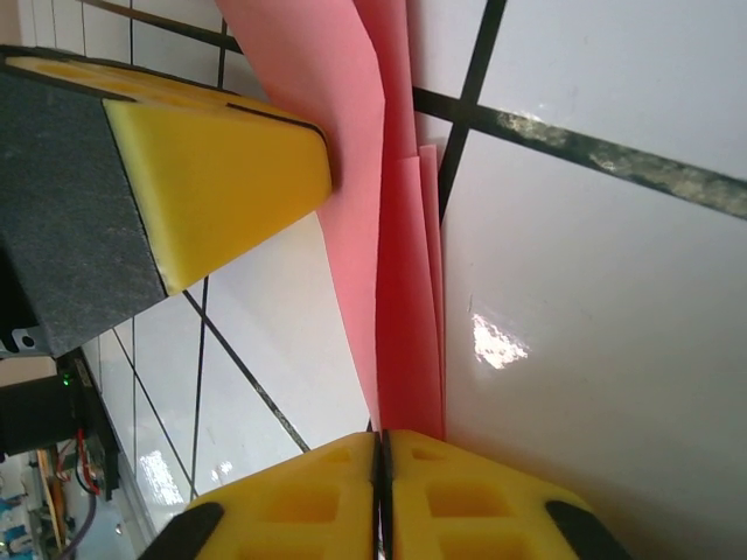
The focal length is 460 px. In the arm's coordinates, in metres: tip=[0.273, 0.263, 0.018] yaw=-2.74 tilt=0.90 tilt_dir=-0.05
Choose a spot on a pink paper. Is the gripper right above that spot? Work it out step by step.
Pink paper: pixel (309, 53)
Where the gripper would land: (414, 441)
Error right in the image ≈ -0.024 m
Error up in the image ≈ 0.085 m
Image right, in the arm's axes = (cos(yaw), sin(yaw)) = (cos(-2.74), sin(-2.74)) = (-0.920, -0.391)
Image up, in the arm's axes = (-sin(yaw), cos(yaw)) = (0.391, -0.920)
Move = error right · image right + error up · image up = -0.024 · (-0.920, -0.391) + 0.085 · (0.391, -0.920) = (0.055, -0.069) m
New position = tip + move = (0.273, 0.263) + (0.055, -0.069) = (0.328, 0.194) m
Length of the move = √(0.055² + (-0.069)²) = 0.088 m
Lined up (within 0.02 m)? 0.088 ≥ 0.02, so no
